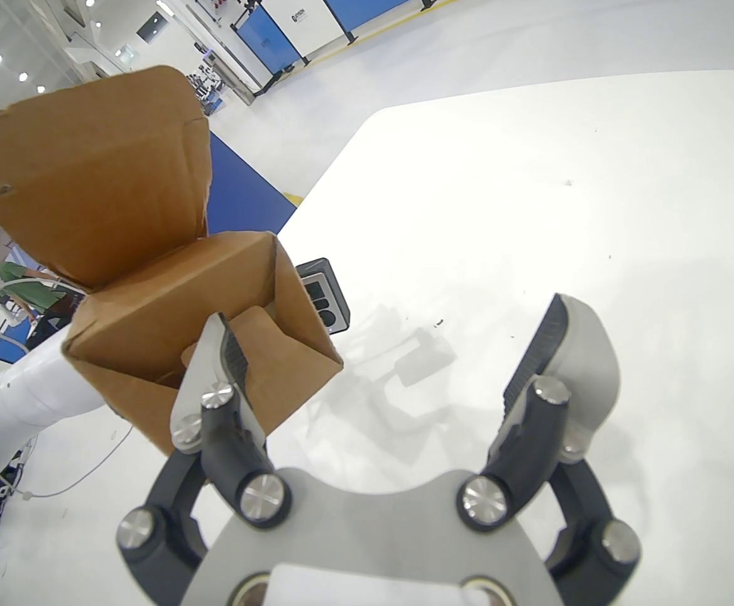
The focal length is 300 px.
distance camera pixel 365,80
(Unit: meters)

About 2.897 m.

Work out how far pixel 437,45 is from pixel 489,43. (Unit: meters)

About 0.634 m.

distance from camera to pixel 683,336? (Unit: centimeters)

About 21.1 cm.

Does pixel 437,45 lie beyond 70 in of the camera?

Yes.

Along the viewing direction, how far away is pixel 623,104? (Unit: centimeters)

About 33.1 cm.

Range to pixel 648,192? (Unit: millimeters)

About 272 mm.

